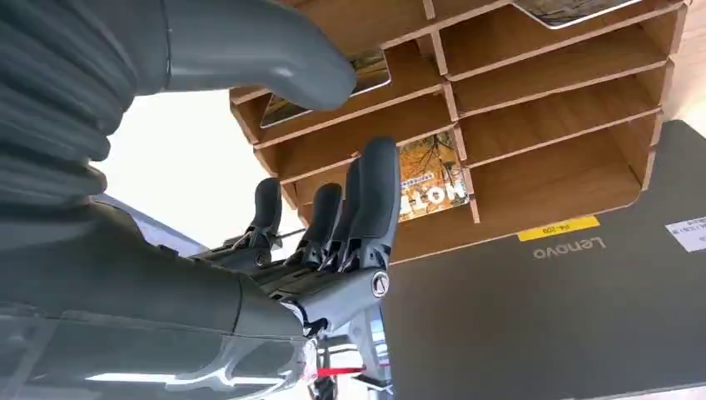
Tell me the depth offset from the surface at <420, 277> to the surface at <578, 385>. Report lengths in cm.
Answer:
-9.0
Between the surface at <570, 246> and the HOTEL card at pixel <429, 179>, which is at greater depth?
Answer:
surface at <570, 246>
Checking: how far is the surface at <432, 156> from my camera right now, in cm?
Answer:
21.2
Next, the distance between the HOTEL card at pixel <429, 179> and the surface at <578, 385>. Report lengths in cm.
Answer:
19.1
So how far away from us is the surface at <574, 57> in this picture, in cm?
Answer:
17.8
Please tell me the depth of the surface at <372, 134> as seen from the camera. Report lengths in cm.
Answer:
19.4
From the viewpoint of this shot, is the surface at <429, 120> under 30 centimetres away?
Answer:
yes
